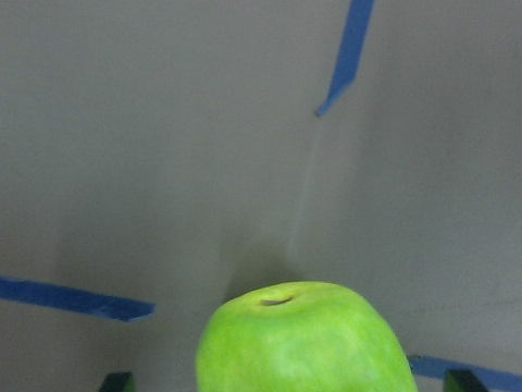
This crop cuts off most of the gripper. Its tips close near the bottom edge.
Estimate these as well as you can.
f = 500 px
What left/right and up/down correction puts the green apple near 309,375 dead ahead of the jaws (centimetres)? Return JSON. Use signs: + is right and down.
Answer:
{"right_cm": 0.7, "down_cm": -0.3}
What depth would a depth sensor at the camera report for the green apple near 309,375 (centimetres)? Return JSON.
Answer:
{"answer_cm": 15.9}
